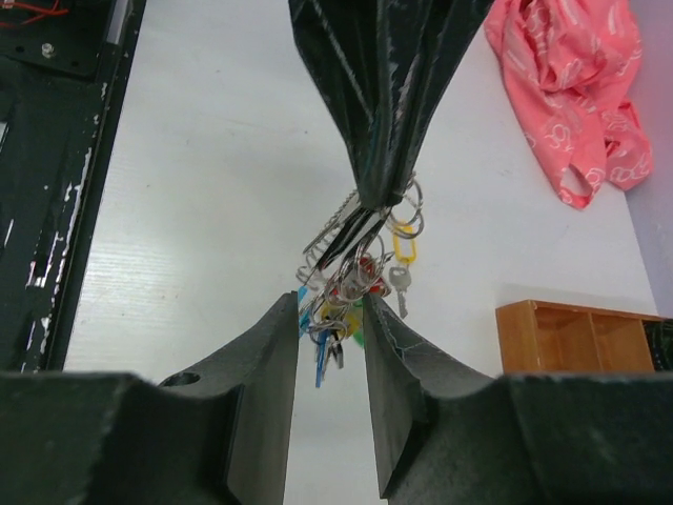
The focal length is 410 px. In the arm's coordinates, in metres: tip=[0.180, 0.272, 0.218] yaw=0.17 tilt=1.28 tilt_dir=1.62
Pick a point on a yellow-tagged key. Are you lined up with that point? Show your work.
Yellow-tagged key: at (405, 246)
Where the gripper would land if lowered straight down: (230, 362)
Gap right in the picture ~ 0.169 m
Gap up in the picture ~ 0.125 m
Picture right, in the arm's axes = (cos(yaw), sin(yaw)) = (cos(0.17), sin(0.17)) = (0.986, 0.169)
Picture up, in the arm's axes = (-sin(yaw), cos(yaw)) = (-0.169, 0.986)
Move = gap right * picture right + gap up * picture up = 0.169 * (0.986, 0.169) + 0.125 * (-0.169, 0.986) = (0.146, 0.152) m
Goal = tip + move = (0.180, 0.272) + (0.146, 0.152) = (0.326, 0.424) m
Distance to move = sqrt(0.146**2 + 0.152**2) = 0.211 m
Lined up (within 0.02 m)? 0.211 >= 0.02, so no
